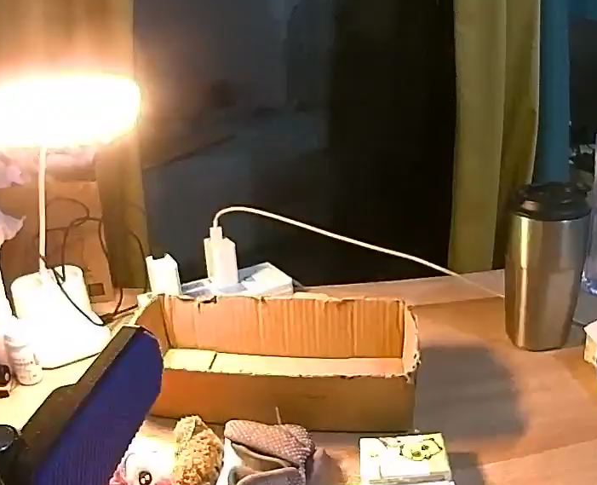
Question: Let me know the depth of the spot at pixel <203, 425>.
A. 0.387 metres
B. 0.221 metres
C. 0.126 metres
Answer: A.

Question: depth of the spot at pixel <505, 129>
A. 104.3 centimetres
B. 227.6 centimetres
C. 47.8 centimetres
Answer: A.

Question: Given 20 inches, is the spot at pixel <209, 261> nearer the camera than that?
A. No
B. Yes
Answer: A.

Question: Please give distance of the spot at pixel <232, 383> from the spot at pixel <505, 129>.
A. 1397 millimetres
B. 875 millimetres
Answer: B.

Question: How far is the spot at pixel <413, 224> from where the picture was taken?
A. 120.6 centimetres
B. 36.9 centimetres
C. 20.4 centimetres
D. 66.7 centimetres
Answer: A.

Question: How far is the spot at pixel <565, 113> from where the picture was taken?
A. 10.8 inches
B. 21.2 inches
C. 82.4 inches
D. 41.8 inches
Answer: D.

